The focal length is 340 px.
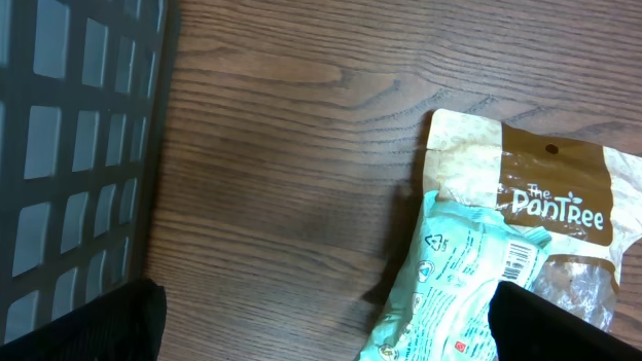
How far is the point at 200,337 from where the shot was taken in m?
0.254

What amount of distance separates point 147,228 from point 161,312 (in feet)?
0.532

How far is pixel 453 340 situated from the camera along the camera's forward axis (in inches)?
7.73

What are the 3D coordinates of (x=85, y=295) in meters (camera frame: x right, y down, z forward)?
(-0.120, 0.059, 0.169)

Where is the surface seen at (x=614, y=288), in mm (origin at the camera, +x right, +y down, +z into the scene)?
(176, 65, 199)

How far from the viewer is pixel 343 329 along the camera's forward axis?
0.805 feet

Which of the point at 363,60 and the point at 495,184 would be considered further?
the point at 363,60

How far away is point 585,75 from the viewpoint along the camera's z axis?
0.214 m

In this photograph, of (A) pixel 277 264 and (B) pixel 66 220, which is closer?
(B) pixel 66 220

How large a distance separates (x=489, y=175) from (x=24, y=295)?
22.9cm

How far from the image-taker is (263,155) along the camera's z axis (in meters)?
0.235

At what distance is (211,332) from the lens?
0.830 ft

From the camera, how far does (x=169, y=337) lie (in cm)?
25.6

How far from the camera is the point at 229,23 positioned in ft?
0.743

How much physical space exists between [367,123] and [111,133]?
15.0 cm

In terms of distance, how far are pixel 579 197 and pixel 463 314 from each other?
0.096 meters

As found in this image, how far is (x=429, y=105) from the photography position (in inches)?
8.79

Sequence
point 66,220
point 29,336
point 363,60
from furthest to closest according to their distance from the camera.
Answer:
point 363,60
point 66,220
point 29,336

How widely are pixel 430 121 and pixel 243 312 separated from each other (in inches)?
7.58

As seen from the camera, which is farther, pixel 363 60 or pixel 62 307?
pixel 363 60

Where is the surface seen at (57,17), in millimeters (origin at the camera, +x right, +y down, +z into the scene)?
(-90, -56, 113)

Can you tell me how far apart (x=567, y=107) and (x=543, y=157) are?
4.6 cm

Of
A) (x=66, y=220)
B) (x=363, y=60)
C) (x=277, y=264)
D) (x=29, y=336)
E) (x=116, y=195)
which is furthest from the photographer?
(x=277, y=264)
